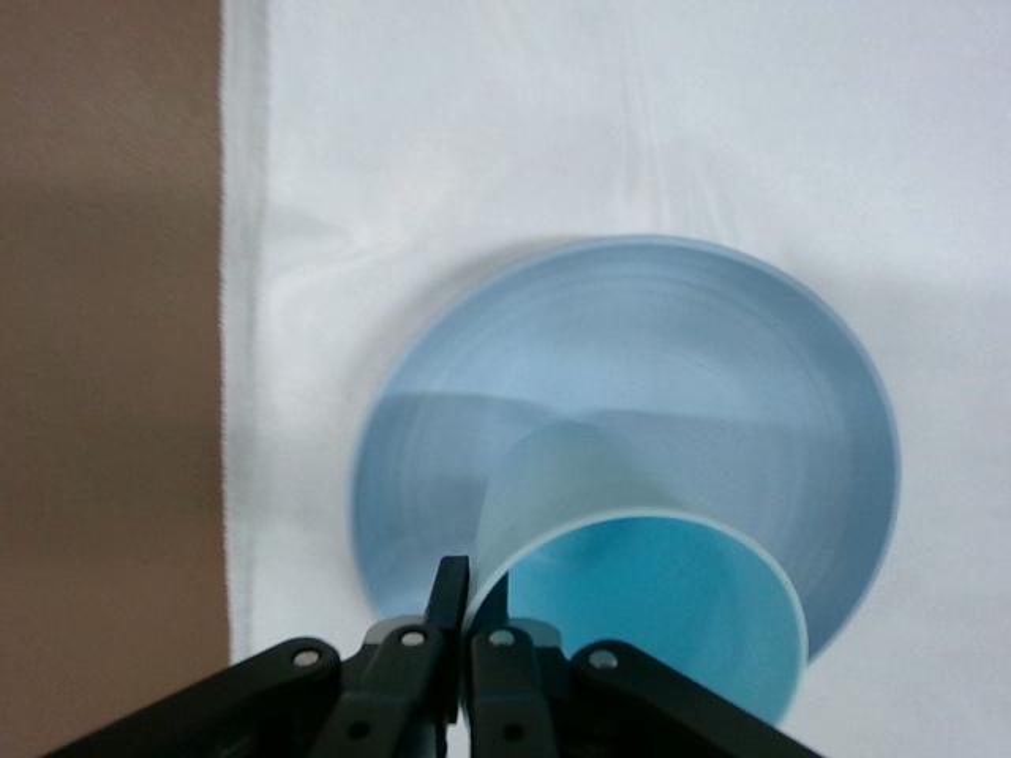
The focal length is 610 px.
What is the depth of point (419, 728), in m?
0.097
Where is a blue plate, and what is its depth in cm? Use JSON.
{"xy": [683, 346], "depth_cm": 22.2}
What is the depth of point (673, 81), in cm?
20.2
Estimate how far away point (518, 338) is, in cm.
21.8
